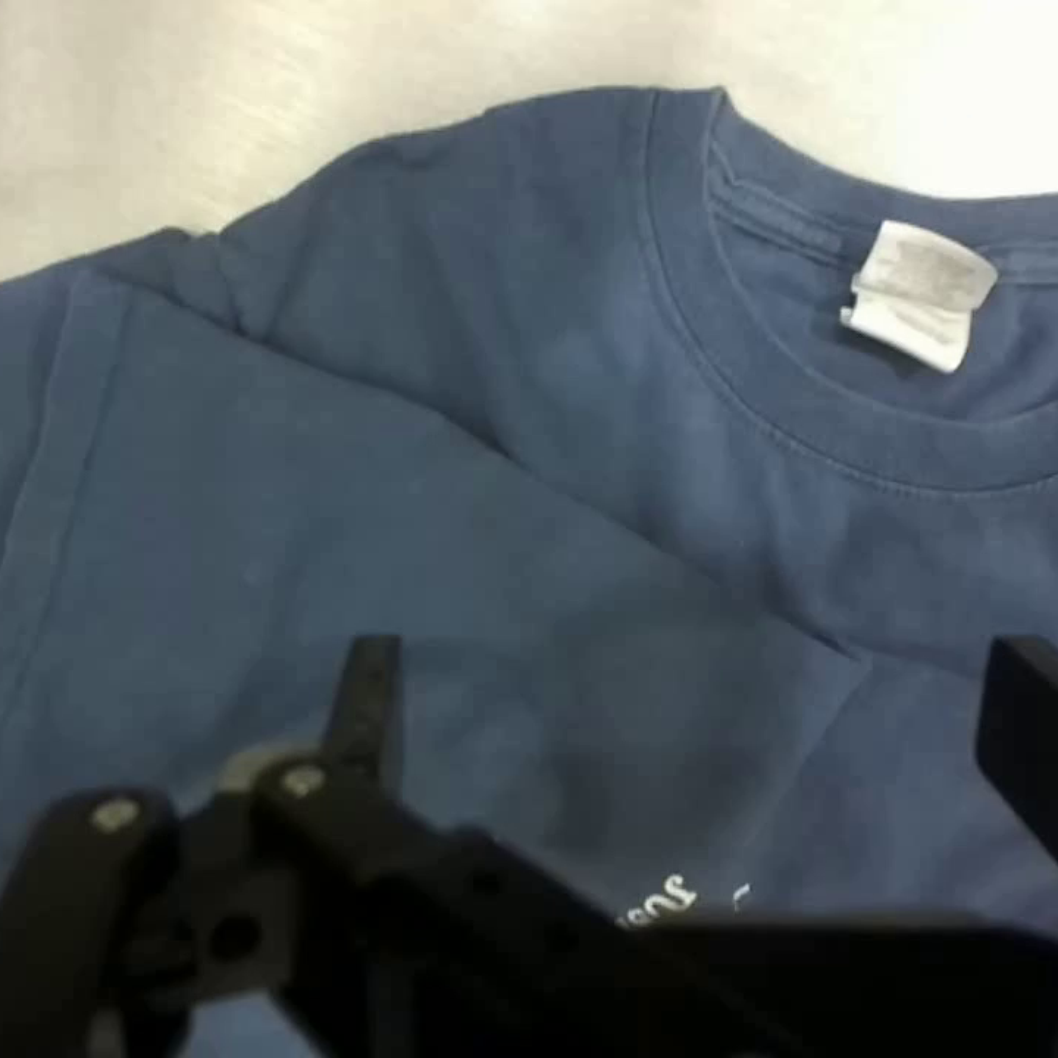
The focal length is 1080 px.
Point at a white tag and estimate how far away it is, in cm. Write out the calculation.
Location: (917, 290)
Endpoints: (894, 349), (947, 239)
Size in the image = √((947 - 894)² + (349 - 239)²) = 122 px
Physical size ≈ 3.1 cm
Distance from the camera = focal length × physical size / size in the image = 1080 × 3.1 / 122 = 27.4 cm
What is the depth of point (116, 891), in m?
0.10
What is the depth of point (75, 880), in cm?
9.8
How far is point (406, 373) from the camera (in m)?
0.30
